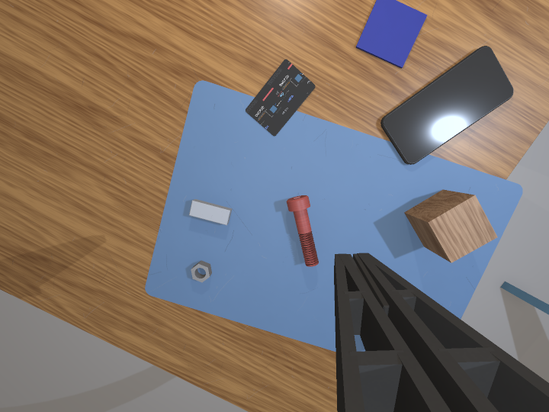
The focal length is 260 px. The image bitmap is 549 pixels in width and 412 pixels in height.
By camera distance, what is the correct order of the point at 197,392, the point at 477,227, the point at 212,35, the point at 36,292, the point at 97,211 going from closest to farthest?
the point at 477,227 → the point at 212,35 → the point at 97,211 → the point at 36,292 → the point at 197,392

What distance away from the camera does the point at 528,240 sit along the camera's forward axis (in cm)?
127.0

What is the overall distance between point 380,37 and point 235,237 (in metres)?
0.33

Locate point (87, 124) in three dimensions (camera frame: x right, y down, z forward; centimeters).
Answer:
(-26.2, -11.4, 35.7)

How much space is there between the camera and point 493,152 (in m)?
0.35

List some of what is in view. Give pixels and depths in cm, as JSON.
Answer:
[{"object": "phone", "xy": [447, 105], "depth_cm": 33.3}, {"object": "card", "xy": [280, 98], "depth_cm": 34.3}, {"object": "bolt", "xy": [303, 228], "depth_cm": 34.8}, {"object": "cube", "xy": [451, 224], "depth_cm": 30.6}, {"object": "tile", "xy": [391, 31], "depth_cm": 32.5}, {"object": "block", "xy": [210, 211], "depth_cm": 35.7}]

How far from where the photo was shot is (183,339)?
0.41 m

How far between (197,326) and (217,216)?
0.19m

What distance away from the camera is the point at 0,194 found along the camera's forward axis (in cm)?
37.8

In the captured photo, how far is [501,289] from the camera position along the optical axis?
131.7 centimetres

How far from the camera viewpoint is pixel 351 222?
37.1 centimetres

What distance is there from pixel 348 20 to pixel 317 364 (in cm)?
50.2

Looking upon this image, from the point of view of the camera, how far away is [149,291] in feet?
1.30

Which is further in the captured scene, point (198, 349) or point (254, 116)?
point (198, 349)

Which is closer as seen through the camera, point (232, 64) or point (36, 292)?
point (232, 64)

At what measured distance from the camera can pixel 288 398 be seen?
0.42 meters

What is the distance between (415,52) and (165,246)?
43.7 cm

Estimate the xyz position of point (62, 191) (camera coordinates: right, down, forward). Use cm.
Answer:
(-31.1, -2.1, 37.5)
